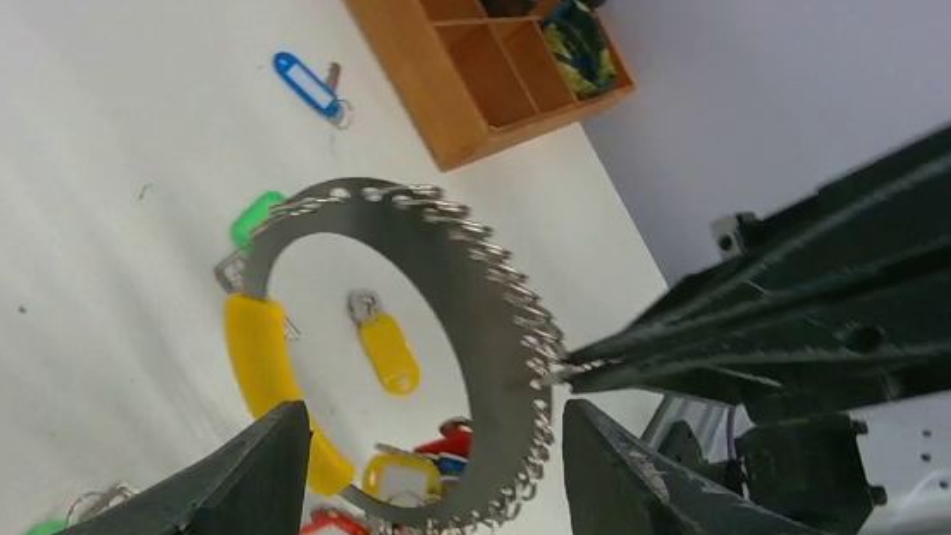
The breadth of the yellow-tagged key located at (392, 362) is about 2.3cm.
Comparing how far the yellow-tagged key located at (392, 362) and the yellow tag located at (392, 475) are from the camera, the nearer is the yellow tag.
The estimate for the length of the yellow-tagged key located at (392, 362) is 6.4cm.
